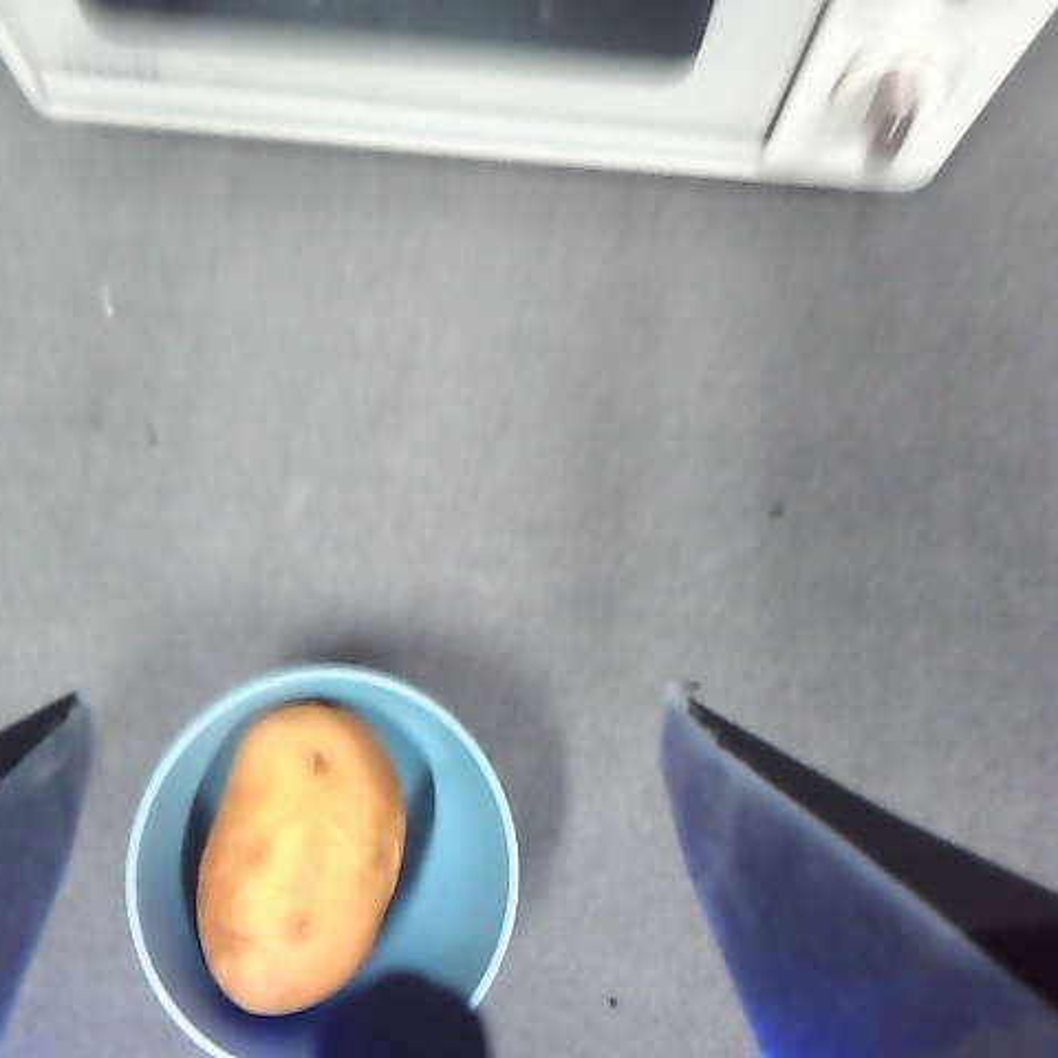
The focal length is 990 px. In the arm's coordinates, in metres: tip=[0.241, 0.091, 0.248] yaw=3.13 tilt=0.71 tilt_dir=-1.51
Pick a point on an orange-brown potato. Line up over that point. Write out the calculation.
Orange-brown potato: pixel (305, 854)
Where the gripper would land: (418, 815)
Error right in the image ≈ -0.033 m
Error up in the image ≈ -0.014 m
Image right, in the arm's axes = (cos(yaw), sin(yaw)) = (cos(3.13), sin(3.13)) = (-1.000, 0.012)
Image up, in the arm's axes = (-sin(yaw), cos(yaw)) = (-0.012, -1.000)
Move = error right × image right + error up × image up = -0.033 × (-1.000, 0.012) + (-0.014) × (-0.012, -1.000) = (0.033, 0.014) m
Goal = tip + move = (0.241, 0.091) + (0.033, 0.014) = (0.274, 0.105) m
Length of the move = √(0.033² + 0.014²) = 0.036 m
Already lined up (within 0.02 m)? 0.036 ≥ 0.02, so no
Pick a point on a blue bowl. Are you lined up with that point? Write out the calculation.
Blue bowl: pixel (468, 880)
Where the gripper would land: (418, 815)
Error right in the image ≈ 0.016 m
Error up in the image ≈ -0.022 m
Image right, in the arm's axes = (cos(yaw), sin(yaw)) = (cos(3.13), sin(3.13)) = (-1.000, 0.012)
Image up, in the arm's axes = (-sin(yaw), cos(yaw)) = (-0.012, -1.000)
Move = error right × image right + error up × image up = 0.016 × (-1.000, 0.012) + (-0.022) × (-0.012, -1.000) = (-0.016, 0.022) m
Goal = tip + move = (0.241, 0.091) + (-0.016, 0.022) = (0.225, 0.113) m
Length of the move = √((-0.016)² + 0.022²) = 0.027 m
Lined up (within 0.02 m)? 0.027 ≥ 0.02, so no
